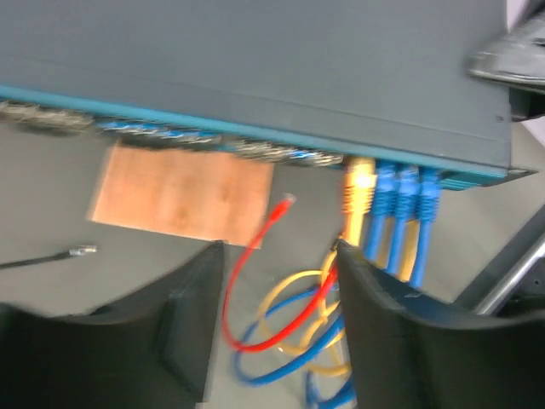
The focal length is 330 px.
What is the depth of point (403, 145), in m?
0.183
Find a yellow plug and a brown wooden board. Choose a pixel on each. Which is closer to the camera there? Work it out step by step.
Yellow plug: pixel (360, 179), depth ≈ 18.8 cm
Brown wooden board: pixel (197, 195), depth ≈ 45.5 cm
Compare the depths: 18.8 < 45.5
Closer: yellow plug
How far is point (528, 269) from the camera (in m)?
0.506
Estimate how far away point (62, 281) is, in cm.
41.5
